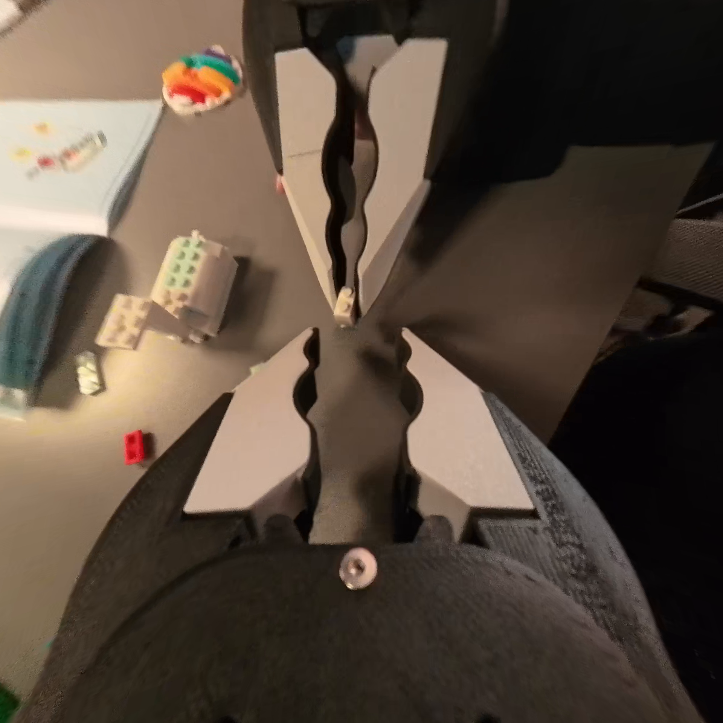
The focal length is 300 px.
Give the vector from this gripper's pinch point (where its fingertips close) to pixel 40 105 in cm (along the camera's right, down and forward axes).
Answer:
(-26.8, -19.8, 10.0)

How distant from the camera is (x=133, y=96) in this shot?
0.803 ft

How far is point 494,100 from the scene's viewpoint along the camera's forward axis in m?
0.169

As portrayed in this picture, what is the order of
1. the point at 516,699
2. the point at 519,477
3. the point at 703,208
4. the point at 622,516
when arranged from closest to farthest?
the point at 516,699 < the point at 519,477 < the point at 622,516 < the point at 703,208

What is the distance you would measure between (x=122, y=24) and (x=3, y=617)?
0.451 metres

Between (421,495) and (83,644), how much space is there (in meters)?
0.062

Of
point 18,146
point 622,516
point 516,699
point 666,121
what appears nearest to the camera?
point 516,699

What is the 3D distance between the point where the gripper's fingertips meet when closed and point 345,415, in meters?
0.043

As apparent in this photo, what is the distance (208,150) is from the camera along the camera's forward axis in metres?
0.219

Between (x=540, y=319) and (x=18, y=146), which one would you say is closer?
(x=540, y=319)

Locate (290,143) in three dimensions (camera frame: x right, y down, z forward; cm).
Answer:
(-2.9, -9.0, 12.5)

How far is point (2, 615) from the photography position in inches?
5.59

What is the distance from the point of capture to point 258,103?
0.123 meters

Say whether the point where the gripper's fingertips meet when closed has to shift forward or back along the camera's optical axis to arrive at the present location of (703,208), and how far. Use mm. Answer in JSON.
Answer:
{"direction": "forward", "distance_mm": 182}

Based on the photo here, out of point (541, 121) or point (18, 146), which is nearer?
point (541, 121)

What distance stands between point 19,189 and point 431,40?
29.8cm

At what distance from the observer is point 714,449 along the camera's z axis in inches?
5.28

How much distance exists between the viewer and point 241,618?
0.146 ft

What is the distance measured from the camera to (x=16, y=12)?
29.7 cm

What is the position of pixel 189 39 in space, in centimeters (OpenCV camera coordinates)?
(-14.7, -27.6, 26.0)

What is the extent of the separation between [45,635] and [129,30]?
1.468 ft

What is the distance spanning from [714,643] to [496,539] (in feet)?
0.428

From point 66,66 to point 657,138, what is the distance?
459 millimetres

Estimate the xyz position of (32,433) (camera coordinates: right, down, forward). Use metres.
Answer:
(-0.182, 0.040, 0.168)

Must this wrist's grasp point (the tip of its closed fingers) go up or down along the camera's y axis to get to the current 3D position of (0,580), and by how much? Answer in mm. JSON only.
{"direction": "down", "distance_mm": 121}

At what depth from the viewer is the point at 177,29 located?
26.6 cm

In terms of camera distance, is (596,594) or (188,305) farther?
(188,305)
